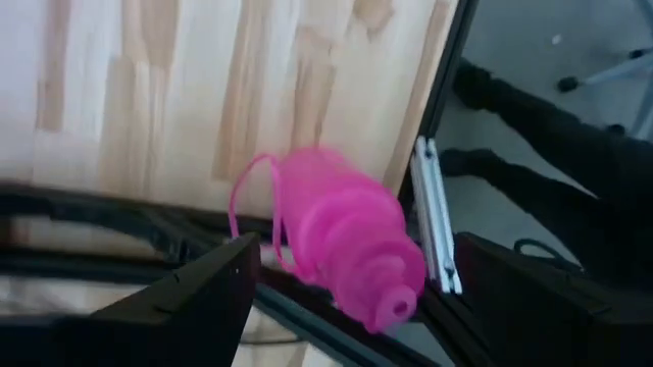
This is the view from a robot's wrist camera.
- Robot, how far forward along the approach axis is the pink bottle at <347, 240> from your fingertips?
(a) 2.8 centimeters
(b) 5.3 centimeters
(c) 1.4 centimeters
- (b)
- Which direction and how far sideways to align the fingertips with the pink bottle at <347, 240> (centimeters)?
- Left by 0.1 centimeters
